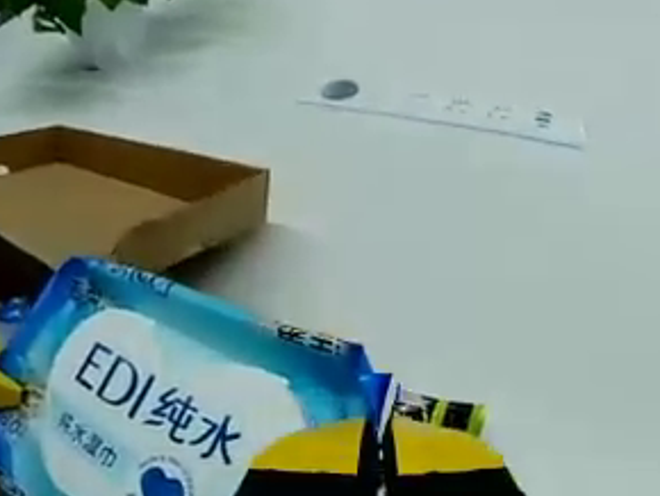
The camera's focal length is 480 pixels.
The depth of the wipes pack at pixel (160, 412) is 14.4 centimeters.
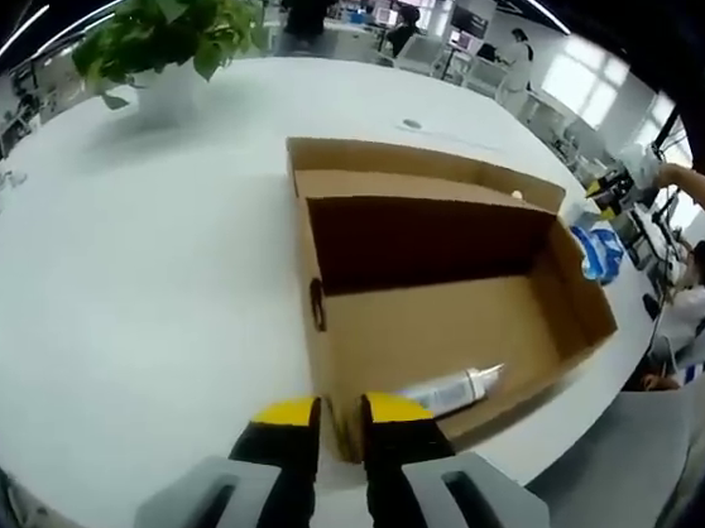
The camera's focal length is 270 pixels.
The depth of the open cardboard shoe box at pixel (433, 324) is 23.1 centimeters.
